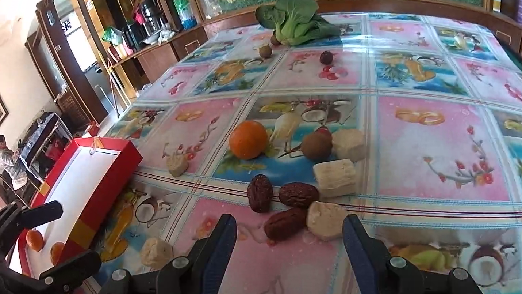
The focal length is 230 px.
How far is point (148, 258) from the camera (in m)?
0.128
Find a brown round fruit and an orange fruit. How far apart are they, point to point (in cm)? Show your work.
Brown round fruit: pixel (317, 144), depth ≈ 16.8 cm
Orange fruit: pixel (248, 139), depth ≈ 17.9 cm
Offset across the image ≈ 5.4 cm
Depth offset = 17.9 − 16.8 = 1.1 cm
Total distance = √(offset across the image² + depth offset²) = √(5.4² + 1.1²) = 5.5 cm
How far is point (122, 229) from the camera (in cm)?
16.8
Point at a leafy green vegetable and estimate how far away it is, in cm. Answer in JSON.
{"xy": [295, 20], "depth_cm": 33.8}
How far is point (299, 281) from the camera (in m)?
0.118
